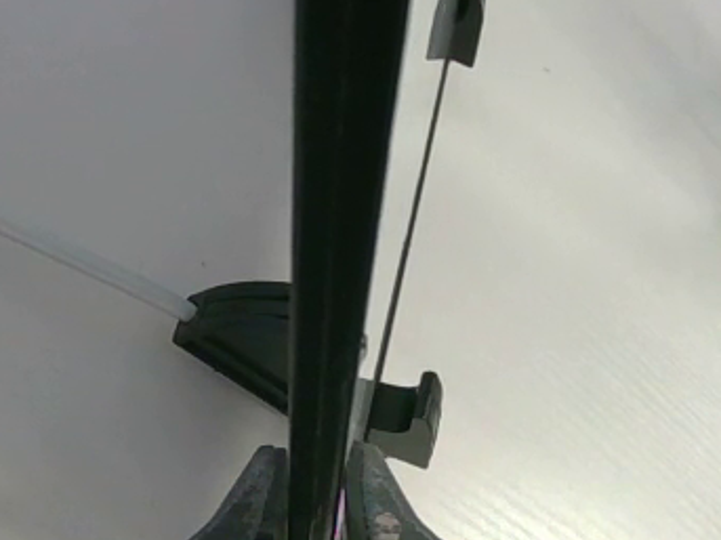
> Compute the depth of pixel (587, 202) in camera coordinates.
37.2 centimeters
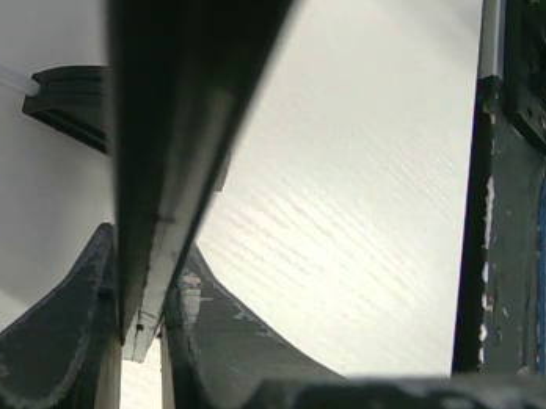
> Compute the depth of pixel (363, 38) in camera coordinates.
34.6 centimeters
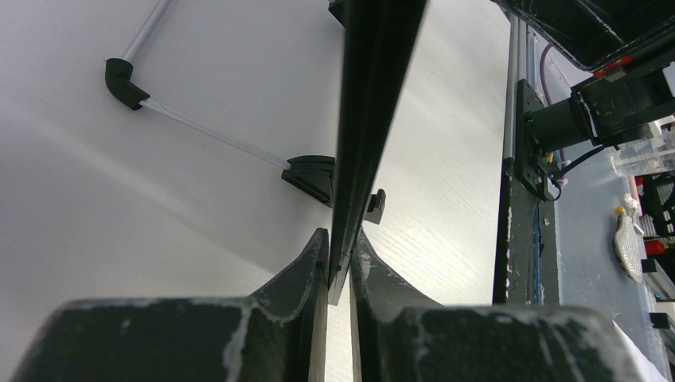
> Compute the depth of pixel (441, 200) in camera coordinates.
31.2 centimeters
